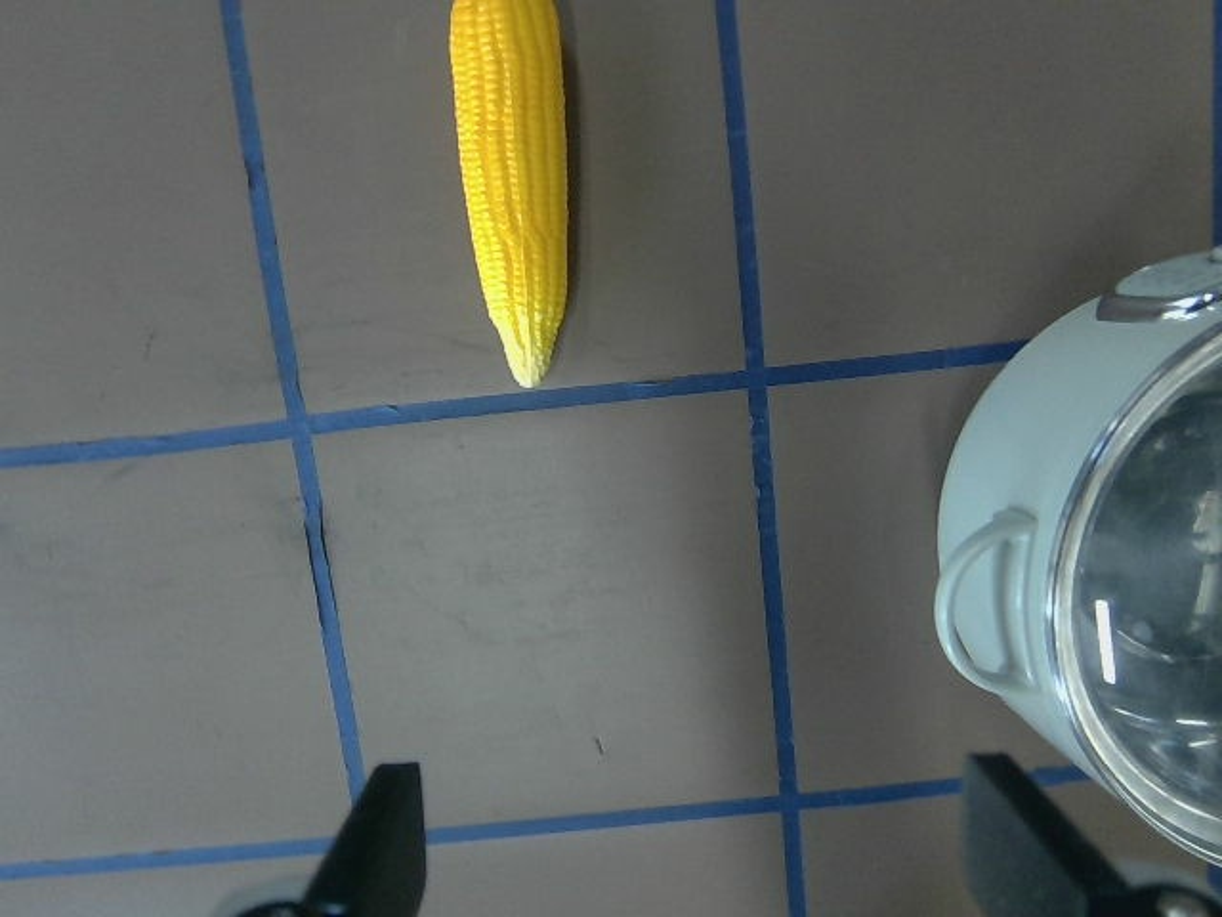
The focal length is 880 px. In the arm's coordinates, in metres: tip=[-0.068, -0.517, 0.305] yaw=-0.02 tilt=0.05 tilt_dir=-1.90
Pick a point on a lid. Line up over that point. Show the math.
Lid: pixel (1138, 558)
Spot straight below the gripper: (649, 480)
Error right in the picture ≈ 0.238 m
Error up in the picture ≈ -0.033 m
Picture right, in the arm's axes = (cos(yaw), sin(yaw)) = (cos(-0.02), sin(-0.02)) = (1.000, -0.020)
Picture up, in the arm's axes = (-sin(yaw), cos(yaw)) = (0.020, 1.000)
Move = error right · picture right + error up · picture up = 0.238 · (1.000, -0.020) + (-0.033) · (0.020, 1.000) = (0.237, -0.038) m
Target = tip + move = (-0.068, -0.517) + (0.237, -0.038) = (0.169, -0.555) m
Length of the move = √(0.237² + (-0.038)²) = 0.240 m
Lined up before the move (within 0.02 m)? 0.240 ≥ 0.02, so no
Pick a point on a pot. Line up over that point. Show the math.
Pot: pixel (1079, 516)
Spot straight below the gripper: (649, 480)
Error right in the picture ≈ 0.157 m
Error up in the picture ≈ 0.010 m, ignoring height (the point only appears below the landing spot because of the viewpoint)
Picture right, in the arm's axes = (cos(yaw), sin(yaw)) = (cos(-0.02), sin(-0.02)) = (1.000, -0.020)
Picture up, in the arm's axes = (-sin(yaw), cos(yaw)) = (0.020, 1.000)
Move = error right · picture right + error up · picture up = 0.157 · (1.000, -0.020) + 0.010 · (0.020, 1.000) = (0.157, 0.007) m
Target = tip + move = (-0.068, -0.517) + (0.157, 0.007) = (0.089, -0.510) m
Length of the move = √(0.157² + 0.007²) = 0.157 m
Lined up before the move (within 0.02 m)? 0.157 ≥ 0.02, so no
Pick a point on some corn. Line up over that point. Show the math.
Corn: pixel (503, 39)
Spot straight below the gripper: (649, 480)
Error right in the picture ≈ -0.064 m
Error up in the picture ≈ 0.206 m
Picture right, in the arm's axes = (cos(yaw), sin(yaw)) = (cos(-0.02), sin(-0.02)) = (1.000, -0.020)
Picture up, in the arm's axes = (-sin(yaw), cos(yaw)) = (0.020, 1.000)
Move = error right · picture right + error up · picture up = -0.064 · (1.000, -0.020) + 0.206 · (0.020, 1.000) = (-0.060, 0.207) m
Target = tip + move = (-0.068, -0.517) + (-0.060, 0.207) = (-0.128, -0.310) m
Length of the move = √((-0.060)² + 0.207²) = 0.216 m
Lined up before the move (within 0.02 m)? 0.216 ≥ 0.02, so no
